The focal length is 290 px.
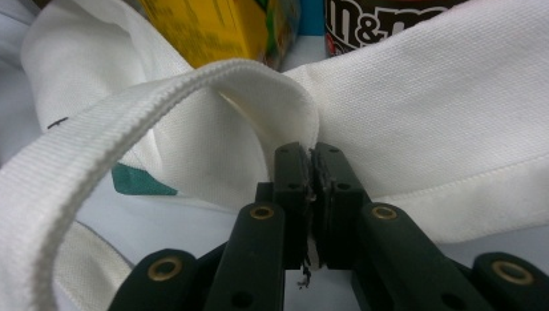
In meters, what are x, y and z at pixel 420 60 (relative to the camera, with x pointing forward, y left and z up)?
(0.091, -0.047, 0.030)

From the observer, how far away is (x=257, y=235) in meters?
0.063

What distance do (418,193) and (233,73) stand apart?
8.9cm

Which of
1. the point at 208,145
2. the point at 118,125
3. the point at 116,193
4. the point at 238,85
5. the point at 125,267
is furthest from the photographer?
the point at 116,193

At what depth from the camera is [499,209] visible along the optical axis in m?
0.102

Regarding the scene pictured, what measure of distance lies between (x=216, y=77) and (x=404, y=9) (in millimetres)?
67

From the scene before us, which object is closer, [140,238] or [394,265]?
[394,265]

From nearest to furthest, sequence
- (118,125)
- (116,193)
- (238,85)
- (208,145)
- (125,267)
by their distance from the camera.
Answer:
1. (118,125)
2. (238,85)
3. (208,145)
4. (125,267)
5. (116,193)

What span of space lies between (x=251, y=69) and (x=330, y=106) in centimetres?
3.9

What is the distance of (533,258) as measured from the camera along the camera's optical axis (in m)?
0.107

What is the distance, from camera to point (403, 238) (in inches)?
2.43

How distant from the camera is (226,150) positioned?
114 mm

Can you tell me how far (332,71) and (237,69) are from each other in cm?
4.8

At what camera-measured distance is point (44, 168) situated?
4.3 centimetres

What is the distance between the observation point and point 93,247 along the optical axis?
0.134 meters

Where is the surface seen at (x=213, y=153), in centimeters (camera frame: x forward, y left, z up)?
(11.1, 2.3, 0.1)

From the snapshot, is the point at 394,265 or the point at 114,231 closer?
the point at 394,265

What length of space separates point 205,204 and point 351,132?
3.15 inches

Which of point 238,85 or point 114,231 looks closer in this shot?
point 238,85

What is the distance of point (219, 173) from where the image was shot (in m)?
0.117

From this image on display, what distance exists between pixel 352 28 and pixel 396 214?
0.227ft

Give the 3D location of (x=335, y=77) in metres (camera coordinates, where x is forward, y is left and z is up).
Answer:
(0.106, -0.022, 0.029)

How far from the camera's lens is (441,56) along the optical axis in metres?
0.089
